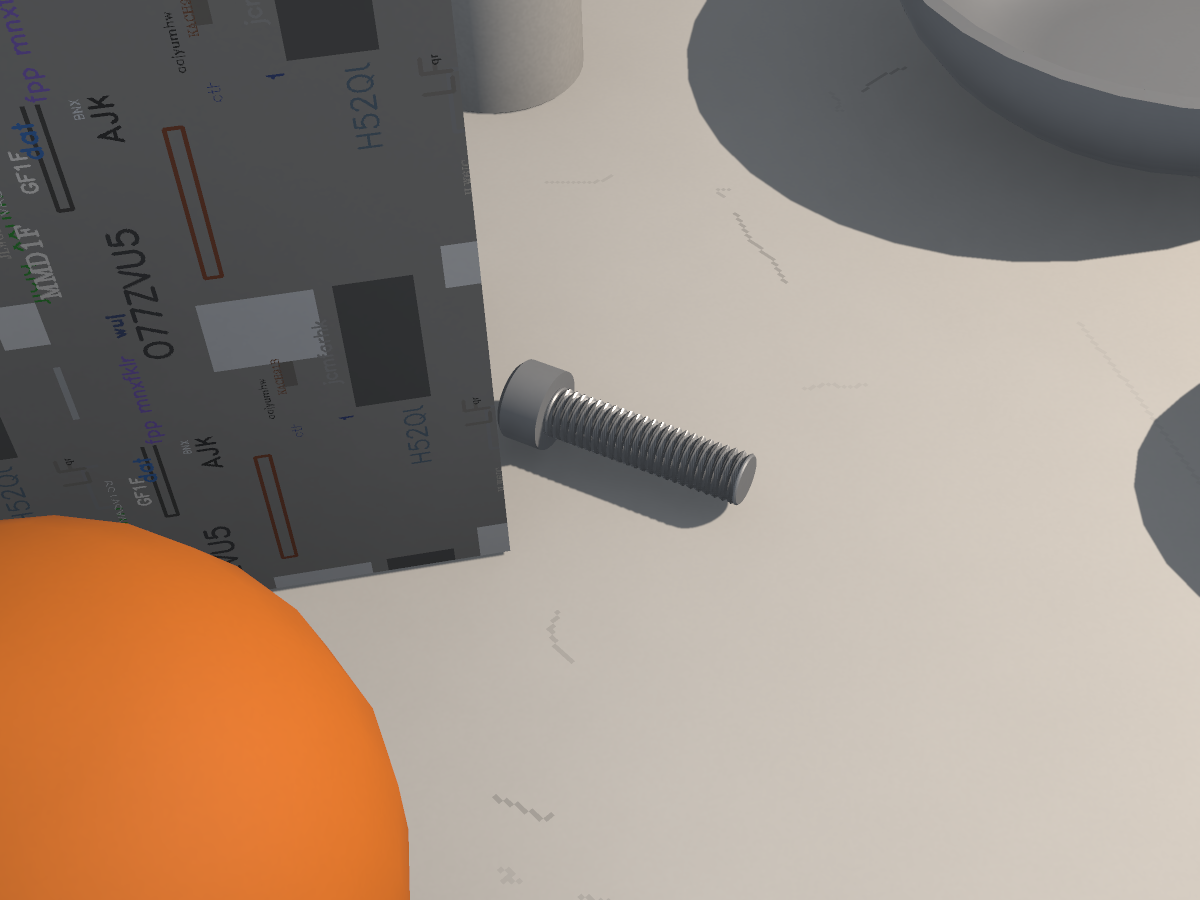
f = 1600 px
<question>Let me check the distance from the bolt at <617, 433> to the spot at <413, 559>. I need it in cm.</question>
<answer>3.4 centimeters</answer>
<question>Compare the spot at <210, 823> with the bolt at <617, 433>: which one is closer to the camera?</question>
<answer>The spot at <210, 823></answer>
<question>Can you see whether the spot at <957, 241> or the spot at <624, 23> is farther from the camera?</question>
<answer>The spot at <624, 23></answer>
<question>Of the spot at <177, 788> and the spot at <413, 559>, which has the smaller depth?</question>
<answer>The spot at <177, 788></answer>
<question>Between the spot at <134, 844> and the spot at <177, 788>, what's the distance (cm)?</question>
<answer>0.6 centimeters</answer>
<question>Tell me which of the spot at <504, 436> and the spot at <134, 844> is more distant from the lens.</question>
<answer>The spot at <504, 436></answer>
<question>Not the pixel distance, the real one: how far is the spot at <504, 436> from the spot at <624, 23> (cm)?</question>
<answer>11.3 centimeters</answer>
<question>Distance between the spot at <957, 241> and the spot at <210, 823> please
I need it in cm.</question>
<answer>18.0 centimeters</answer>
